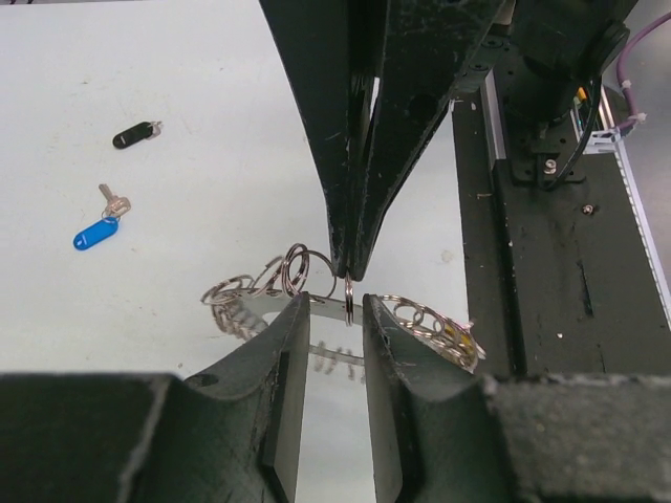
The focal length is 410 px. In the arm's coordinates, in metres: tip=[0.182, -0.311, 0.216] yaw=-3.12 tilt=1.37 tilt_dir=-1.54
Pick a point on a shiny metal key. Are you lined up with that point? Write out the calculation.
Shiny metal key: pixel (117, 206)
Where the gripper would land if lowered vertically: (358, 395)
Error right in the image ~ -0.247 m
Error up in the image ~ 0.192 m
Image right, in the arm's axes = (cos(yaw), sin(yaw)) = (cos(-3.12), sin(-3.12)) = (-1.000, -0.022)
Image up, in the arm's axes = (-sin(yaw), cos(yaw)) = (0.022, -1.000)
Move = error right * image right + error up * image up = -0.247 * (-1.000, -0.022) + 0.192 * (0.022, -1.000) = (0.251, -0.187) m
New position = tip + move = (0.182, -0.311) + (0.251, -0.187) = (0.433, -0.498) m
Length of the move = sqrt(0.251**2 + (-0.187)**2) = 0.313 m
Lined up (within 0.02 m)? 0.313 >= 0.02, so no
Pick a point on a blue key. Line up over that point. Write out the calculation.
Blue key: pixel (106, 227)
Where the gripper would land if lowered vertically: (358, 395)
Error right in the image ~ -0.251 m
Error up in the image ~ 0.165 m
Image right, in the arm's axes = (cos(yaw), sin(yaw)) = (cos(-3.12), sin(-3.12)) = (-1.000, -0.022)
Image up, in the arm's axes = (-sin(yaw), cos(yaw)) = (0.022, -1.000)
Move = error right * image right + error up * image up = -0.251 * (-1.000, -0.022) + 0.165 * (0.022, -1.000) = (0.255, -0.159) m
New position = tip + move = (0.182, -0.311) + (0.255, -0.159) = (0.437, -0.470) m
Length of the move = sqrt(0.255**2 + (-0.159)**2) = 0.301 m
Lined up already (within 0.02 m)? 0.301 >= 0.02, so no
